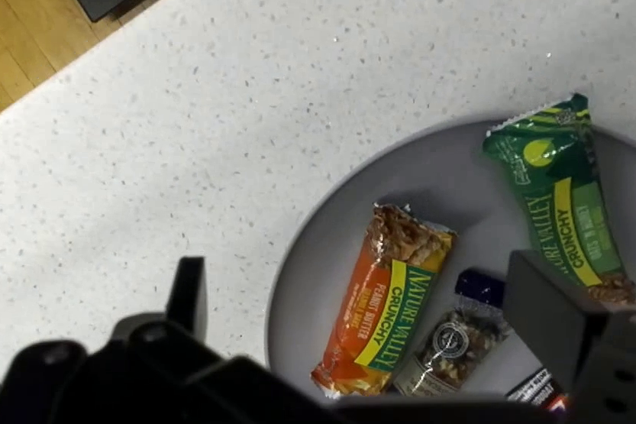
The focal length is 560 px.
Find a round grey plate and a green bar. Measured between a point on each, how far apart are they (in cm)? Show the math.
Round grey plate: at (299, 280), depth ≈ 33.0 cm
Green bar: at (552, 181), depth ≈ 27.9 cm
Offset across the image ≈ 13.4 cm
Depth offset = 33.0 - 27.9 = 5.1 cm
Distance = sqrt(offset across the image^2 + depth offset^2) = sqrt(13.4^2 + 5.1^2) = 14.3 cm
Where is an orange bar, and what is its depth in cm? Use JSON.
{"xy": [368, 311], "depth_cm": 31.4}
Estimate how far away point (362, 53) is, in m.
0.300
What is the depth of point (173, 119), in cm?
31.6
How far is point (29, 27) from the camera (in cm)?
115.2
